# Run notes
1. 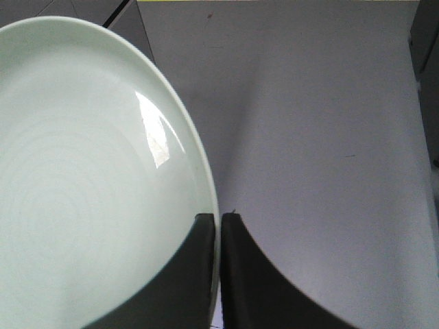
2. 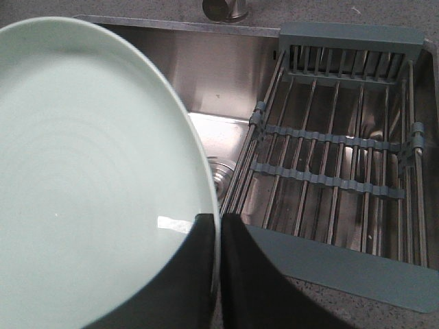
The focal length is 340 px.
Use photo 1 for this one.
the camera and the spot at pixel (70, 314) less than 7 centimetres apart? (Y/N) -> N.
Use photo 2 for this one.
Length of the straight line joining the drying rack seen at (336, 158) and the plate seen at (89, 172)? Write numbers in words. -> Thirty-six centimetres.
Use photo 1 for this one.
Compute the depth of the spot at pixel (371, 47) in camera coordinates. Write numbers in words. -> One hundred seventy-seven centimetres.
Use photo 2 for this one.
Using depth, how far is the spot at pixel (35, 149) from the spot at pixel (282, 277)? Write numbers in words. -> Fifteen centimetres.
